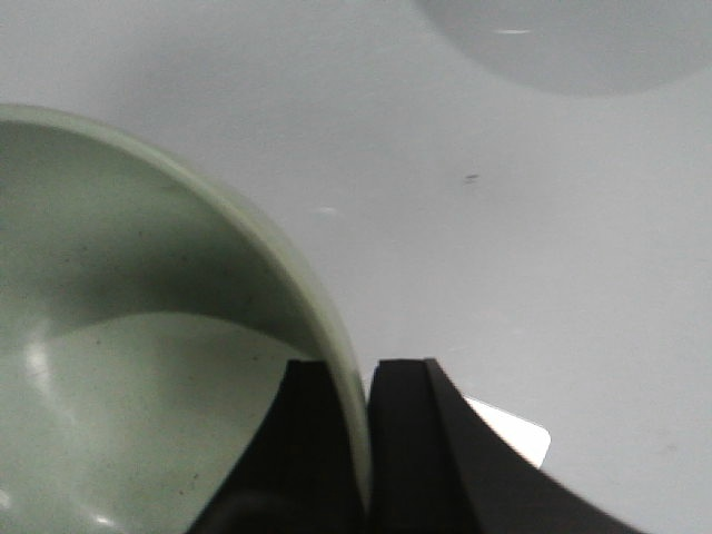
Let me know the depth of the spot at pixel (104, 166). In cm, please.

around 14.5 cm

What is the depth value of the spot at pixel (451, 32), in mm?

around 247 mm

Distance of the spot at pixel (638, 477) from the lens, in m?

around 0.240 m

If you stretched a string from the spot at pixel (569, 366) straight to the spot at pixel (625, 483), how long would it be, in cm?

around 5.6 cm

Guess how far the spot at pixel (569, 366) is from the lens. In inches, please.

around 9.5 in

